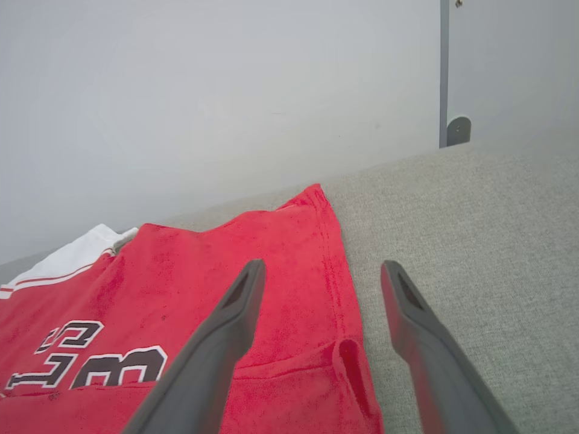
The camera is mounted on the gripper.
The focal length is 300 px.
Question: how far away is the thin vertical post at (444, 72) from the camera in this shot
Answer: The thin vertical post at (444, 72) is at a depth of 44.5 centimetres.

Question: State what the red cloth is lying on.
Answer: The red cloth is lying on a grey, textured surface.

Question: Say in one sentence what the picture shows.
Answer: Two dark gripper fingers are held over a grey surface with a red cloth lying on it in front of a pale panel.

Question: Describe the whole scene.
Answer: A red cloth with white and dark lettering lies spread on a grey, textured surface, with some white fabric at its far left end. Behind it stands a plain pale wall or panel with a thin vertical grey strip toward the right. Two dark gripper fingers reach in from the bottom of the view.

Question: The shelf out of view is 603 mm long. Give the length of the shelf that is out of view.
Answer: 603 mm

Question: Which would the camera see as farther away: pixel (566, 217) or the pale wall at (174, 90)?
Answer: Between pixel (566, 217) and the pale wall at (174, 90), the object deeper in the scene is the pale wall at (174, 90).

